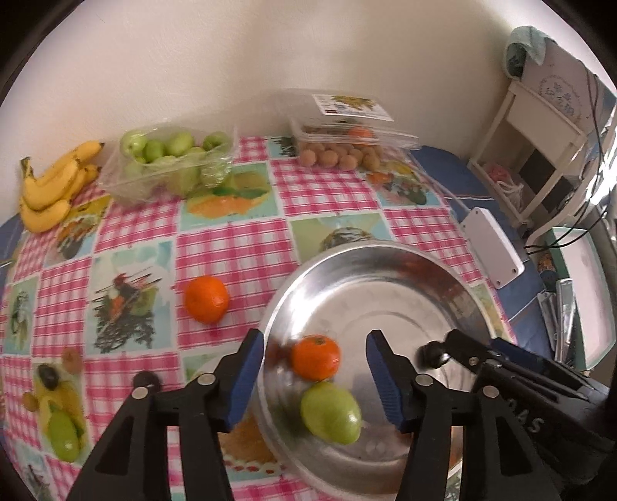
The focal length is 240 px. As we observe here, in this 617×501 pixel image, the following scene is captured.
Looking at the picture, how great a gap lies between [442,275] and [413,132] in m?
0.36

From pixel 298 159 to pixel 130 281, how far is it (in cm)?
27.4

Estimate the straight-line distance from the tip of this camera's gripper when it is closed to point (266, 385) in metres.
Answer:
0.06

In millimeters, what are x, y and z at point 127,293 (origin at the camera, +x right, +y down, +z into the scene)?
(-188, 22, 186)

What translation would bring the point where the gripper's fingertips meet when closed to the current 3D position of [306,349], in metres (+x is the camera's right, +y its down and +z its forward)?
(-0.004, 0.021, 0.033)

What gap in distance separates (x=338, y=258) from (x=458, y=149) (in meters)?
0.52

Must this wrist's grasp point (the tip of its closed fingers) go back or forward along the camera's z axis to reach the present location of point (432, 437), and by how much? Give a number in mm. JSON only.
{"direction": "back", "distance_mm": 83}

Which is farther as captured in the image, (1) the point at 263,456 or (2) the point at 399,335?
(2) the point at 399,335

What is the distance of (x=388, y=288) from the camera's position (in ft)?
0.75

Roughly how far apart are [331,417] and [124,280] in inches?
9.22

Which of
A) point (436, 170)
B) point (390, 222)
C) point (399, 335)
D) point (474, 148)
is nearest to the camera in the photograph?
point (399, 335)

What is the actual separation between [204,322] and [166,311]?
50 mm

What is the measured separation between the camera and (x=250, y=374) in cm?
9.4

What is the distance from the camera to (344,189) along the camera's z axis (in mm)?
293

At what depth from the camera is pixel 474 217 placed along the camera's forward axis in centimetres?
27.8

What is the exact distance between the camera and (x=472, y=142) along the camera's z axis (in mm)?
435

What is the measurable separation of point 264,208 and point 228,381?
21.1 centimetres

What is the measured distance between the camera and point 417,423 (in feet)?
0.20

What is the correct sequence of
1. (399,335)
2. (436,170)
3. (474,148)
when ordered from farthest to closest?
1. (474,148)
2. (436,170)
3. (399,335)

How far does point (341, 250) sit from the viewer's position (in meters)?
0.21

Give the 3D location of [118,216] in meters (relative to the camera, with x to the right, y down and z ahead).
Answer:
(-0.253, -0.072, 0.227)

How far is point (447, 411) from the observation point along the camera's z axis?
57 mm

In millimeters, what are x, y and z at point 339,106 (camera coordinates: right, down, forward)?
(37, -223, 264)

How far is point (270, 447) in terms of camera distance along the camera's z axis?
0.12 meters

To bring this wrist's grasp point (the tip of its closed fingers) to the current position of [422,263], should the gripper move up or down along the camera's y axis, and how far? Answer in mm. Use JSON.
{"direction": "up", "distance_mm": 42}

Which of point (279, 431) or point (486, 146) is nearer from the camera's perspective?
point (279, 431)

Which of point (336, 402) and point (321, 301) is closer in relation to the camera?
point (336, 402)
